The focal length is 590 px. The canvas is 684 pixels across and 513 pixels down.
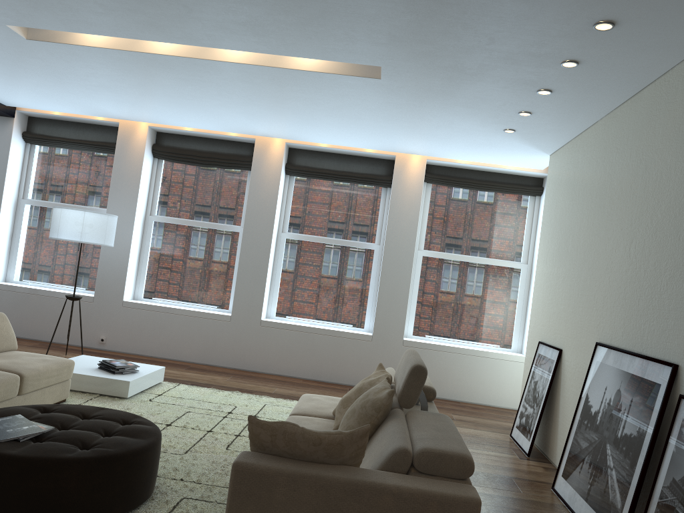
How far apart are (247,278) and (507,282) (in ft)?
11.2

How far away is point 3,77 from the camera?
6302 mm

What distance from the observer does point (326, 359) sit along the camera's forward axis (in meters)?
7.57

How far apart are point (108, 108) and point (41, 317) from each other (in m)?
2.91

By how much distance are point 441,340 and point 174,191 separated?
415 cm

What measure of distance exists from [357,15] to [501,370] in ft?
16.8

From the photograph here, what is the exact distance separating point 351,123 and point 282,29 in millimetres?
2333

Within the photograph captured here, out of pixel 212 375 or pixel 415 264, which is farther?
pixel 415 264

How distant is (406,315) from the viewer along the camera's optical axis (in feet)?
24.7

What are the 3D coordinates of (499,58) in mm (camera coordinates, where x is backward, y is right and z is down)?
(-4058, 1082, -1357)

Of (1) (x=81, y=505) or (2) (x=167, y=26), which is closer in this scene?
(1) (x=81, y=505)

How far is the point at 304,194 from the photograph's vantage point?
8.05m

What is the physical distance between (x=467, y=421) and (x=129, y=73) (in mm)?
4912

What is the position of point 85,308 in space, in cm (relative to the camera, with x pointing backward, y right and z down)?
(-777, -337, 68)

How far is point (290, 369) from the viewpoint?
7590mm

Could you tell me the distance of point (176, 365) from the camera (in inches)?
291

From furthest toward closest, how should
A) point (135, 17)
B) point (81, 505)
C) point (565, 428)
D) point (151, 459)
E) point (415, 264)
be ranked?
1. point (415, 264)
2. point (565, 428)
3. point (135, 17)
4. point (151, 459)
5. point (81, 505)

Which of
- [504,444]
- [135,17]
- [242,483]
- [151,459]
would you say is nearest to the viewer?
[242,483]

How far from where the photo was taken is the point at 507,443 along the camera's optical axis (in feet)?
18.6

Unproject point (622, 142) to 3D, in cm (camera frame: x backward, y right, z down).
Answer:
(-453, 214, -87)

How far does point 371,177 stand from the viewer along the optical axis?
308 inches

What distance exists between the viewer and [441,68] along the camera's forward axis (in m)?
4.39

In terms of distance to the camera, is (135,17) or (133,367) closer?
(135,17)
